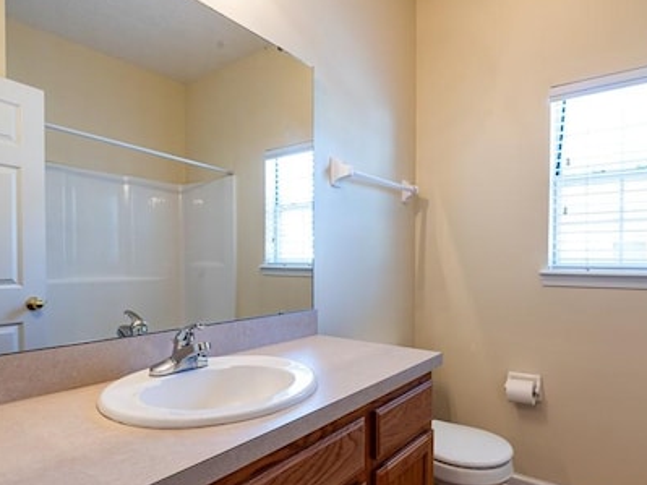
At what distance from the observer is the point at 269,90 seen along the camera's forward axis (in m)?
1.59

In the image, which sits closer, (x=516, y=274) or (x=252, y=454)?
(x=252, y=454)

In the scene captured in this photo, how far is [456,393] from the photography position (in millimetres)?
2153

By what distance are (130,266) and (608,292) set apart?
1.90 m

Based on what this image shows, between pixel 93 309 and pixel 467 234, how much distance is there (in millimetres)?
1747

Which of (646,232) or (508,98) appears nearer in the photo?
(646,232)

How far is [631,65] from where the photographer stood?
173cm

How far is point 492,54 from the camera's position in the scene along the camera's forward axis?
2125mm

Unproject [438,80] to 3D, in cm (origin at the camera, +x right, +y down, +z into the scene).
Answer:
(66, -90, 233)

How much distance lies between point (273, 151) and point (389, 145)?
81cm

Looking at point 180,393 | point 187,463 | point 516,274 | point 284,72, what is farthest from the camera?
point 516,274

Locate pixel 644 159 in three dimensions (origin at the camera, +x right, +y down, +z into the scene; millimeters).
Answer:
(1397, -355, 1703)

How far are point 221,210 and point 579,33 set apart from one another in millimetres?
1804

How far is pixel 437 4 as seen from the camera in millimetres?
2350

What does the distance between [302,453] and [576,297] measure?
1584 millimetres

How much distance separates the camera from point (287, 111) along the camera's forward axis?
166cm

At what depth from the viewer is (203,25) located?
4.55 ft

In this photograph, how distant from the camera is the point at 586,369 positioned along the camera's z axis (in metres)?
1.77

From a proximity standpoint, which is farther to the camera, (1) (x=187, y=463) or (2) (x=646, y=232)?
(2) (x=646, y=232)

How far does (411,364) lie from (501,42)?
1766 millimetres

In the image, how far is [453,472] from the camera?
58.4 inches

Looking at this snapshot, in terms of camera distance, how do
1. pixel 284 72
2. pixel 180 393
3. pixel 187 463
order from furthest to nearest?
1. pixel 284 72
2. pixel 180 393
3. pixel 187 463

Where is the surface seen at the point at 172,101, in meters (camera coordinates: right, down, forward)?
(-0.44, -0.42, 1.31)
